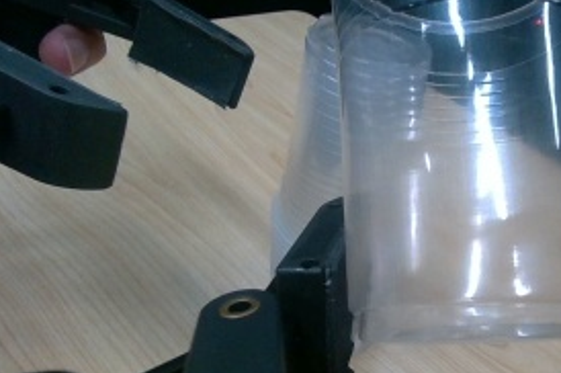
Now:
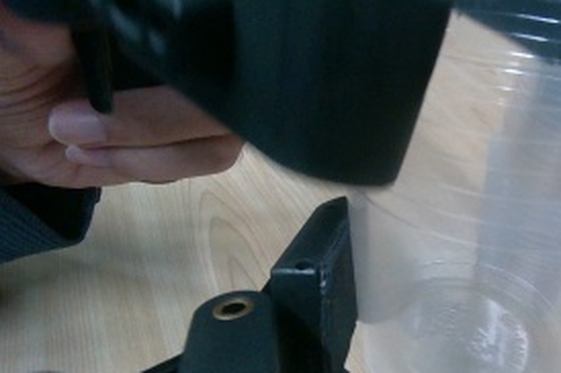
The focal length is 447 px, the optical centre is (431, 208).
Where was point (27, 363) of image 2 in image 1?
out of view
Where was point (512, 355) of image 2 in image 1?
out of view
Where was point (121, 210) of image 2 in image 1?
out of view
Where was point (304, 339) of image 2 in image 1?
on the gripper
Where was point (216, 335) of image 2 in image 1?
on the gripper
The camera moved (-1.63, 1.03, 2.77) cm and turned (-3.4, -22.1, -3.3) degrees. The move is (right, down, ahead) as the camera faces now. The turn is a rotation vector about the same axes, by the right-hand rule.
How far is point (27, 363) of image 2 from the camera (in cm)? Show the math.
Match in image 1: out of view, so can't triangulate
Depth ≈ 22.6 cm
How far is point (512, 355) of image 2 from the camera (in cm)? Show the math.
Match in image 1: out of view, so can't triangulate
Depth ≈ 8.9 cm
